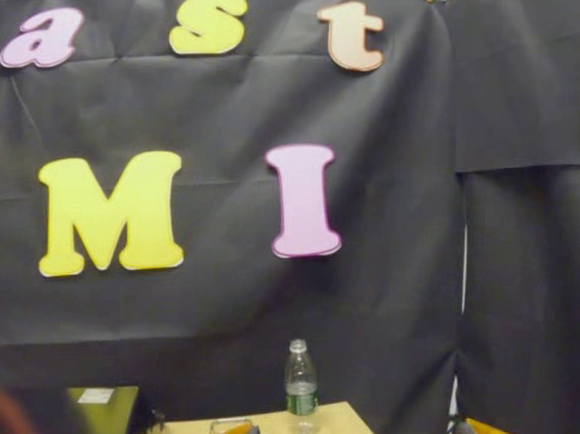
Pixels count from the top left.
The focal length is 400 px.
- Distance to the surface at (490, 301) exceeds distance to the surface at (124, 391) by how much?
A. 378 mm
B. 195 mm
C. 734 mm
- A.
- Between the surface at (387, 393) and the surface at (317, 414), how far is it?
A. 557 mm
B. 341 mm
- B.
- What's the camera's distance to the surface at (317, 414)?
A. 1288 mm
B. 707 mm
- B.
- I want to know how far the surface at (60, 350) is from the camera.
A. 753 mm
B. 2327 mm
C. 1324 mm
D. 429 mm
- A.
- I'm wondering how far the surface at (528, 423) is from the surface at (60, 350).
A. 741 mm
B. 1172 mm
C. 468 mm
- B.
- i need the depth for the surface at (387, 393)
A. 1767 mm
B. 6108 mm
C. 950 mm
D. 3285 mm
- C.
